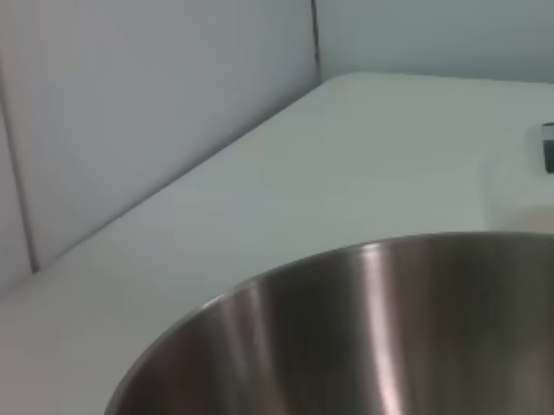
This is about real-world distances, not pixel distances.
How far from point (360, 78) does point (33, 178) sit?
390mm

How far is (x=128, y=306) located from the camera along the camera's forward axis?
584 mm

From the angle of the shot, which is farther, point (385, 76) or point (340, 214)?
point (385, 76)

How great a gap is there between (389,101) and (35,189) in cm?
34.3

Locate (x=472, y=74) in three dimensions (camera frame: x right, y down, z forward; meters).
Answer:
(0.166, -0.113, 0.920)

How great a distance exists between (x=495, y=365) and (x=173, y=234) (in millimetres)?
295

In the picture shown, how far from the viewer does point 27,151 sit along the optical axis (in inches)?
24.14

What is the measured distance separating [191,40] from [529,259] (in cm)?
40.1

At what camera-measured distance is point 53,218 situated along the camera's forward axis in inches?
25.23

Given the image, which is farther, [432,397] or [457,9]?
[457,9]

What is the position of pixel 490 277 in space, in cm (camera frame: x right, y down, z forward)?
(8.0, 2.7, 41.1)

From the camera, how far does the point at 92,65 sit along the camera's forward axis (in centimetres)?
65.6

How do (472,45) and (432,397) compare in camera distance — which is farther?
(472,45)

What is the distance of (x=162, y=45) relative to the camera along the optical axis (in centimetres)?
72.1

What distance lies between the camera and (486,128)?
2.599 feet

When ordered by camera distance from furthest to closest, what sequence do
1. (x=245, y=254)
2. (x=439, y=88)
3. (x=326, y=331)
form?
1. (x=439, y=88)
2. (x=245, y=254)
3. (x=326, y=331)

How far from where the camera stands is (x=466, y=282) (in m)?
0.413

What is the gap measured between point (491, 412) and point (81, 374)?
205 millimetres

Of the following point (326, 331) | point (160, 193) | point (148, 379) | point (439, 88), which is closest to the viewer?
point (148, 379)

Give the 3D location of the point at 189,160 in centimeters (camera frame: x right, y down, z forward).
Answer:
(-6.1, -3.3, 77.2)

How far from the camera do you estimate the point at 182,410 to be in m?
0.359

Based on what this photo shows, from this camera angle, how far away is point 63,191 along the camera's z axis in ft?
2.121
